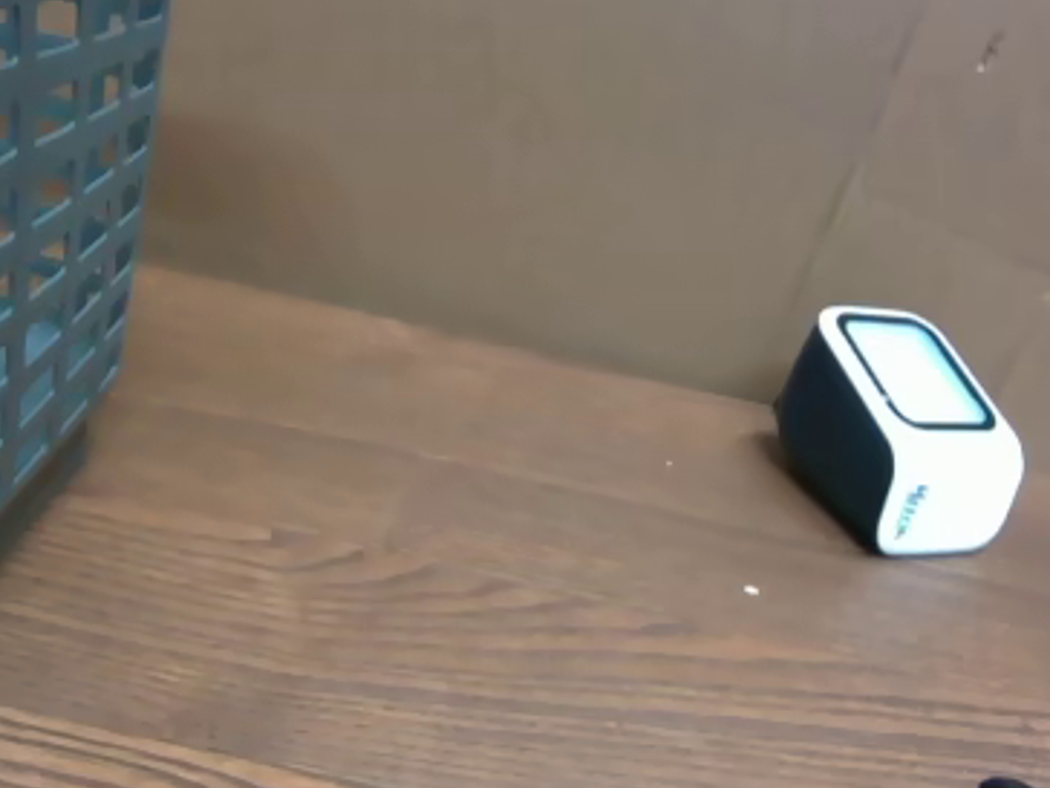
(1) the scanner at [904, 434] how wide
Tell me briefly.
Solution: About 5.6 inches, judging by the image.
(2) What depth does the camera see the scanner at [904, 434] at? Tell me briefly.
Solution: 18.1 inches from the camera.
